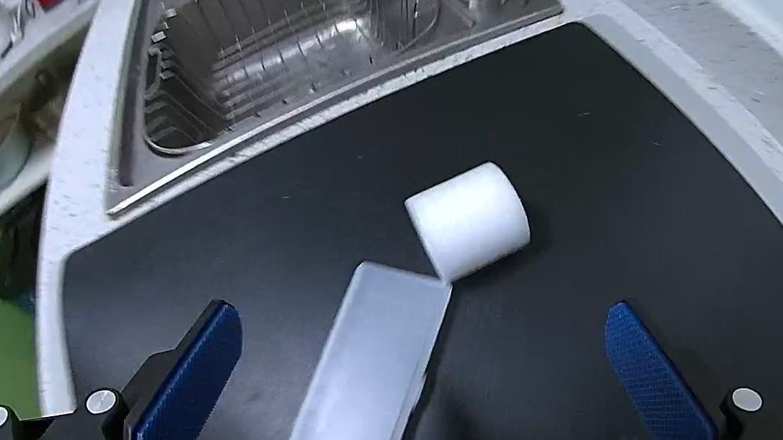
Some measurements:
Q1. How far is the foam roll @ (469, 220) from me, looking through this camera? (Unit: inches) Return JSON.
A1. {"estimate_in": 7.5}

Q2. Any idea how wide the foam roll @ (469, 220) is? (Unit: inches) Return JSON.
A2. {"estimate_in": 1.9}

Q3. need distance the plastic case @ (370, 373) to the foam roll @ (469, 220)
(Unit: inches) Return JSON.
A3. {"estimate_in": 3.3}

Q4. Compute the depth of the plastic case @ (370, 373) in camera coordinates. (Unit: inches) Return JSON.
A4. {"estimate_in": 7.4}

